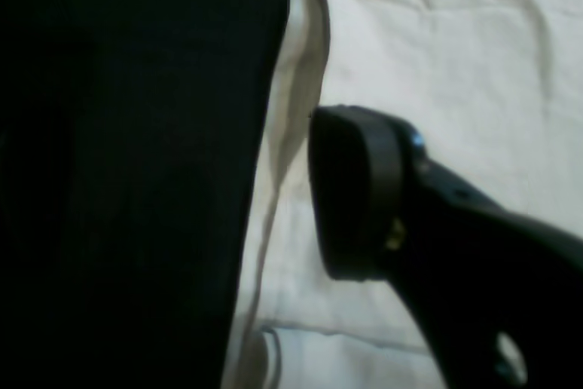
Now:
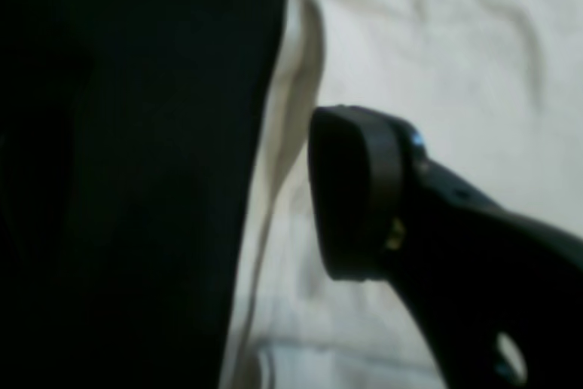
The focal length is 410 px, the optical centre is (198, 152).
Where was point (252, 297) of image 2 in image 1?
[257, 284]
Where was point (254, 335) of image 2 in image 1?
[259, 320]
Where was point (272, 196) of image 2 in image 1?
[277, 183]
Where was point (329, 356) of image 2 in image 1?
[336, 339]
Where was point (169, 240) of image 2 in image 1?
[173, 227]
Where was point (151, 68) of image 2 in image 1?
[155, 54]
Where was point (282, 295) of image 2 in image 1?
[287, 280]
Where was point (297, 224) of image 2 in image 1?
[302, 209]
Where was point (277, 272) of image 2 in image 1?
[282, 259]
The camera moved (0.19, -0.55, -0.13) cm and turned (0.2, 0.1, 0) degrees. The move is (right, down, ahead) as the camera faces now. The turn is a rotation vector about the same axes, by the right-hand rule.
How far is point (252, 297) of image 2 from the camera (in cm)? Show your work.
Same point in image 1: (257, 284)
Lens distortion: small
Without the rotation = (257, 284) rotated by (-0.2, -0.1, 0) degrees = (256, 286)
Shift in y = 286 - 297 = -11 px
Pixels from centre = 286 - 152 = 134 px
Depth = (focal length * move down - pixels from centre * move ahead) / shift = (410 * (-0.55) - 134 * (-0.13)) / (-11) = (-225.5 - (-17.42)) / (-11) = -208.08 / (-11) = 18.9 cm
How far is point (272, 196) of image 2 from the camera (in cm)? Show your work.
Same point in image 1: (277, 183)
Lens distortion: small
Without the rotation = (277, 183) rotated by (-0.2, -0.1, 0) degrees = (276, 184)
Shift in y = 184 - 196 = -12 px
Pixels from centre = 184 - 152 = 32 px
Depth = (focal length * move down - pixels from centre * move ahead) / shift = (410 * (-0.55) - 32 * (-0.13)) / (-12) = (-225.5 - (-4.16)) / (-12) = -221.34 / (-12) = 18.4 cm
